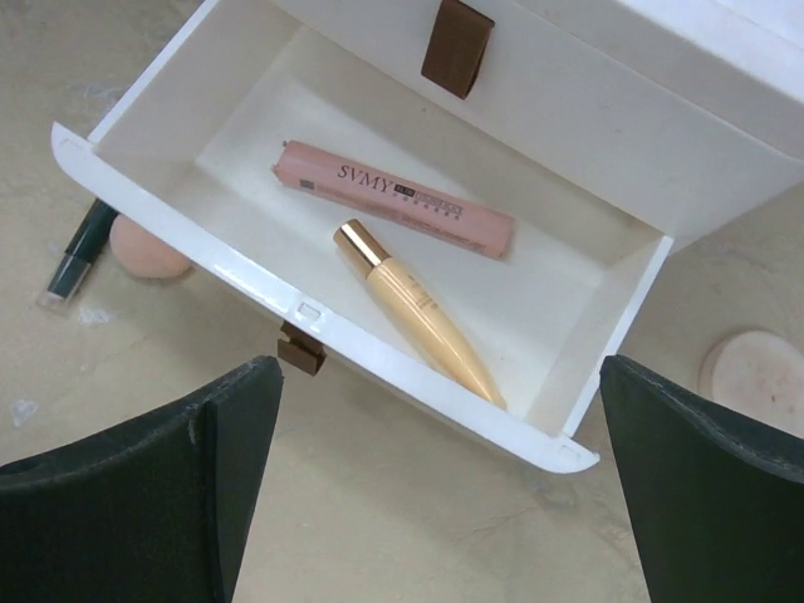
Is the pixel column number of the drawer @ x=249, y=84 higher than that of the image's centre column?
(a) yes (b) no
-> (b)
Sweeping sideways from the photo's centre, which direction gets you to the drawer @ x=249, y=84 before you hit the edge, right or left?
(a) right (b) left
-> (b)
